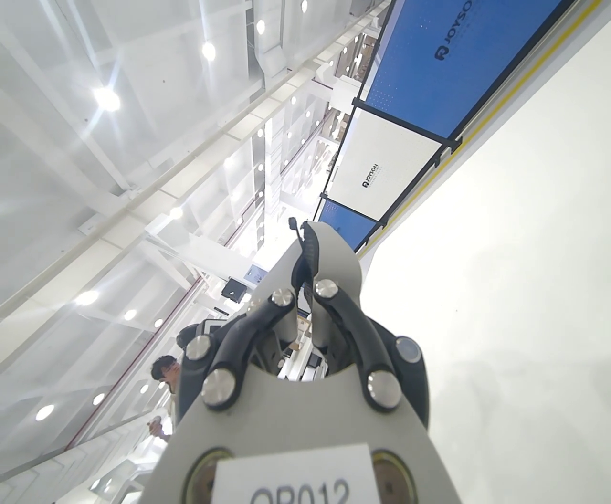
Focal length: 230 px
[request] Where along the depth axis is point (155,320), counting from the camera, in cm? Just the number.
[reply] 491.7
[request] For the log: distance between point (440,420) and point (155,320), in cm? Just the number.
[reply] 620.2
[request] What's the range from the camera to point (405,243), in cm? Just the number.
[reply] 50.2
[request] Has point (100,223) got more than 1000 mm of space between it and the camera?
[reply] Yes.
